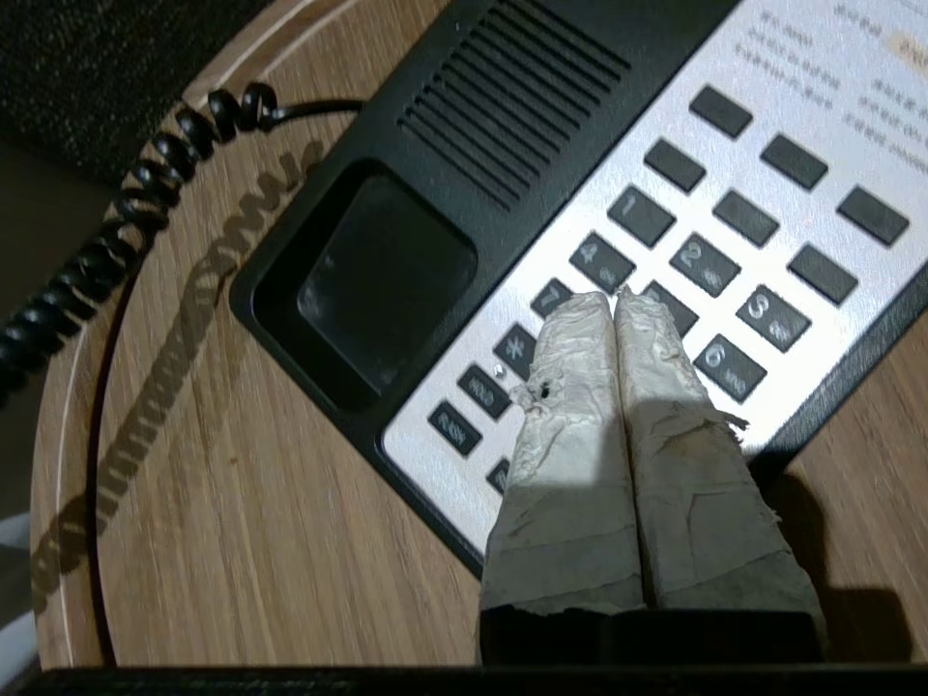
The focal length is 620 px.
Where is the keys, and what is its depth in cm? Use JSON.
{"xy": [710, 262], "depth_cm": 15.1}
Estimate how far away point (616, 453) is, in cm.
8.2
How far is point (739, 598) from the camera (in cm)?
6.7
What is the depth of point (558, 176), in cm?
16.6
